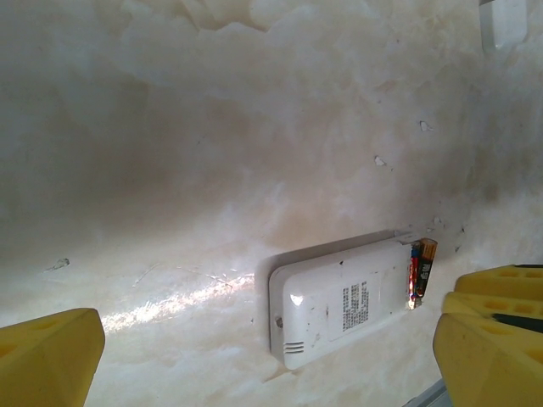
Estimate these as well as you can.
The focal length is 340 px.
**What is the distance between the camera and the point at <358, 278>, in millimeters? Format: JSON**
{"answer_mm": 187}

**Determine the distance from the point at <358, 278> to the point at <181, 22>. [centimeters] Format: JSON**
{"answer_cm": 15.4}

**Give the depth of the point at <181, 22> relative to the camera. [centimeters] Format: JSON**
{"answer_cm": 13.7}

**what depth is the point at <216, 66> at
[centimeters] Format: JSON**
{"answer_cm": 14.7}

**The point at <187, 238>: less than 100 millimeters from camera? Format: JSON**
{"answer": false}

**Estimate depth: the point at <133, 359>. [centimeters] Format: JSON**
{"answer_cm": 14.3}

